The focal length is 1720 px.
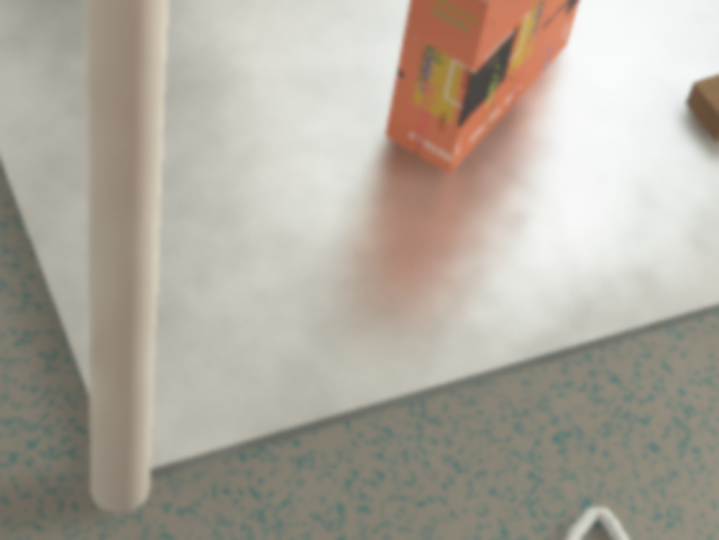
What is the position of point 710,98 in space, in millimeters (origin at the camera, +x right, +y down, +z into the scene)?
(120, -59, 584)

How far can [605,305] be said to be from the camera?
53.7 centimetres

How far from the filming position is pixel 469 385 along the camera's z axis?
0.520 m

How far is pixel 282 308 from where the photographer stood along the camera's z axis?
523 mm

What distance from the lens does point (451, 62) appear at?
528 millimetres

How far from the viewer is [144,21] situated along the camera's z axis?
336mm

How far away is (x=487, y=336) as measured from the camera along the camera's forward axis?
0.525m

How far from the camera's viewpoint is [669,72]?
60.5cm

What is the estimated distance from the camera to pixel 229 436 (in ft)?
1.619

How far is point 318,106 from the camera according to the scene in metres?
0.575
